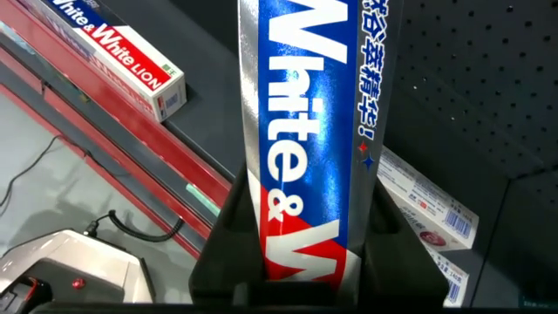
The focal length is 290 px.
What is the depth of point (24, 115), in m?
1.11
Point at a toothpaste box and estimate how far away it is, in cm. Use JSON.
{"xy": [131, 64], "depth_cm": 28.1}
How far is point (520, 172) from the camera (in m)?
0.43
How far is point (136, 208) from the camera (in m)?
1.09
